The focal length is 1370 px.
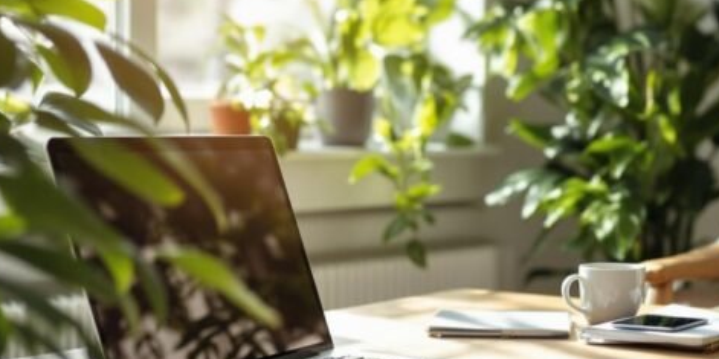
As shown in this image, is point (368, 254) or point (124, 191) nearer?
point (124, 191)

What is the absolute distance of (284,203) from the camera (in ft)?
5.55

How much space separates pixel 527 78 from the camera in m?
3.52

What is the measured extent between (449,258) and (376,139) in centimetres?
39

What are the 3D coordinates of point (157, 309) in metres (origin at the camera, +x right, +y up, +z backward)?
(-0.12, -0.08, -0.80)

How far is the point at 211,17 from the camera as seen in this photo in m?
3.53

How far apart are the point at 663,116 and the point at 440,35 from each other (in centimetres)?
84

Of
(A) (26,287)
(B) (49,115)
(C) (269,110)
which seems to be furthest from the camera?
(C) (269,110)

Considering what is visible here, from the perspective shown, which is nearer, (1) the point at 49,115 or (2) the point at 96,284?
(2) the point at 96,284

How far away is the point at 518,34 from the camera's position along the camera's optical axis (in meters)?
3.52

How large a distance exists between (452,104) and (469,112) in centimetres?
13

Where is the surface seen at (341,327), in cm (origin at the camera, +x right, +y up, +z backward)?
(-3, -20, -189)

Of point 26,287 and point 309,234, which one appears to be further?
point 309,234

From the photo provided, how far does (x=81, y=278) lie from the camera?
0.79 m

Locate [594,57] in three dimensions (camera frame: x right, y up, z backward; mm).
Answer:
(580, 301, -3377)

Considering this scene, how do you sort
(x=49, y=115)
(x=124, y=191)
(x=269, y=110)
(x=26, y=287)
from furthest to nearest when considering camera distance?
(x=269, y=110), (x=124, y=191), (x=49, y=115), (x=26, y=287)

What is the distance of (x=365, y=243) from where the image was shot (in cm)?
367

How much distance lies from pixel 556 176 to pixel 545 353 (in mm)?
1791

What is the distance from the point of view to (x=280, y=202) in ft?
5.54

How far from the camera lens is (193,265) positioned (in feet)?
2.62

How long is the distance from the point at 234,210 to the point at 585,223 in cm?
189

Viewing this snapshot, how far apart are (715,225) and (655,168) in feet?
1.97

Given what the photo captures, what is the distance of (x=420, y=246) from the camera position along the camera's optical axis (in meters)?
3.53
